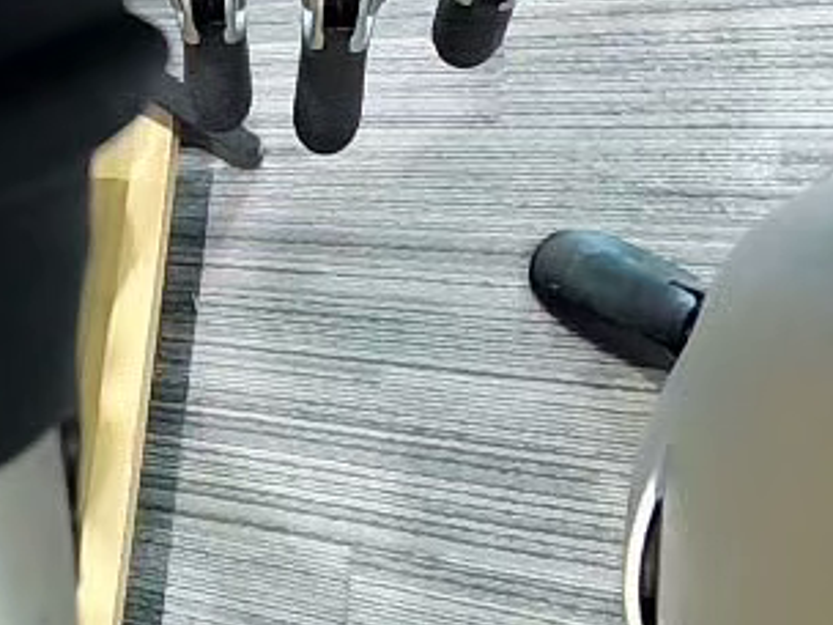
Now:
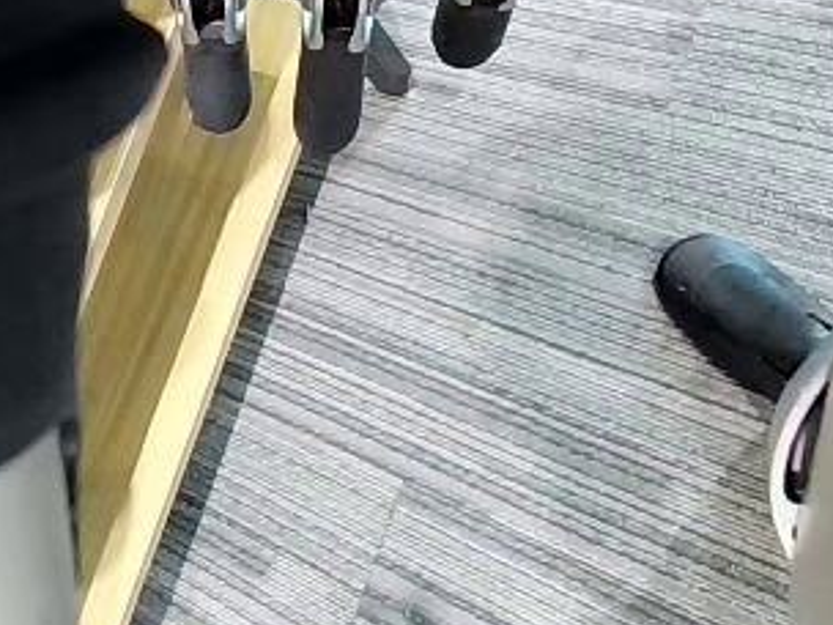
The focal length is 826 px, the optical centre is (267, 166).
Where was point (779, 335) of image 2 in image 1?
[649, 308]
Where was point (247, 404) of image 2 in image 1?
[179, 513]
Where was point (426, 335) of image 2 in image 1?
[336, 394]
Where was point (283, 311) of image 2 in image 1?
[193, 407]
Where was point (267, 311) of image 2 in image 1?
[176, 411]
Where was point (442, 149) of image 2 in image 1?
[308, 207]
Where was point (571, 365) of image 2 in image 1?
[478, 387]
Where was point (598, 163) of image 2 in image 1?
[452, 185]
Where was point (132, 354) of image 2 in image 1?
hidden
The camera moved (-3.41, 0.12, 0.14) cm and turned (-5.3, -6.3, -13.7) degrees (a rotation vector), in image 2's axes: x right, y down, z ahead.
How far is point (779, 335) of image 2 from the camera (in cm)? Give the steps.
Same point in image 1: (649, 308)
Lens distortion: small
With the camera's turn undone = (649, 308) rotated by (5.3, 6.3, 13.7) degrees = (719, 337)
Disparity in x = 719 - 779 = -60 px
Pixels from centre = 719 - 267 = 452 px
Depth = (focal length * move right - pixels from centre * move ahead) / disparity = (826 * (-3.41) - 452 * 0.14) / (-60) = (-2816.66 - 63.28) / (-60) = -2879.94 / (-60) = 48.0 cm
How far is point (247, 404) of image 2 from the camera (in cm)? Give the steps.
Same point in image 1: (179, 513)
Lens distortion: small
With the camera's turn undone = (179, 513) rotated by (5.3, 6.3, 13.7) degrees = (203, 405)
Disparity in x = 203 - 247 = -44 px
Pixels from centre = 203 - 267 = -64 px
Depth = (focal length * move right - pixels from centre * move ahead) / disparity = (826 * (-3.41) - (-64) * 0.14) / (-44) = (-2816.66 - (-8.96)) / (-44) = -2807.7 / (-44) = 63.8 cm
